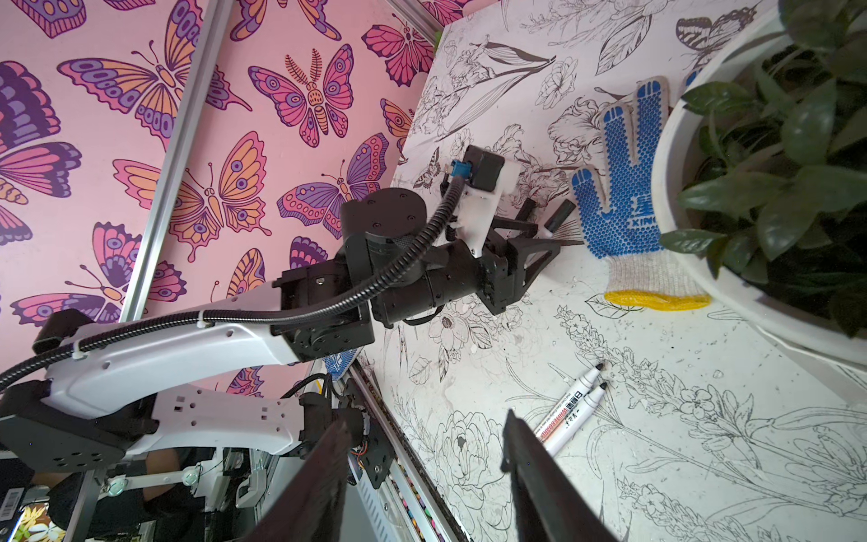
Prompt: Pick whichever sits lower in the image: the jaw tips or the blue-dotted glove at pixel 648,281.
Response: The jaw tips

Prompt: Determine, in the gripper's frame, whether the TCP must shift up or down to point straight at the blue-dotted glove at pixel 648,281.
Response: Down

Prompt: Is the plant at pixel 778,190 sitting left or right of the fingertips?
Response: Right

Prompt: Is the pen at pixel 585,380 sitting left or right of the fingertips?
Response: Right

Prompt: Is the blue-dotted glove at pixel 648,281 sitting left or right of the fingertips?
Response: Right

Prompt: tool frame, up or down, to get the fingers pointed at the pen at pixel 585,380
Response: Down

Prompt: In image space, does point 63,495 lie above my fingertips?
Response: No

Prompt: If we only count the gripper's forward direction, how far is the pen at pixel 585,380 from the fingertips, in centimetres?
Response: 15.4 centimetres

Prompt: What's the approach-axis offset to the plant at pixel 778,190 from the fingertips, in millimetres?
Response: 38 millimetres

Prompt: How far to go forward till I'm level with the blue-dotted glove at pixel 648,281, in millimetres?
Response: 175 millimetres

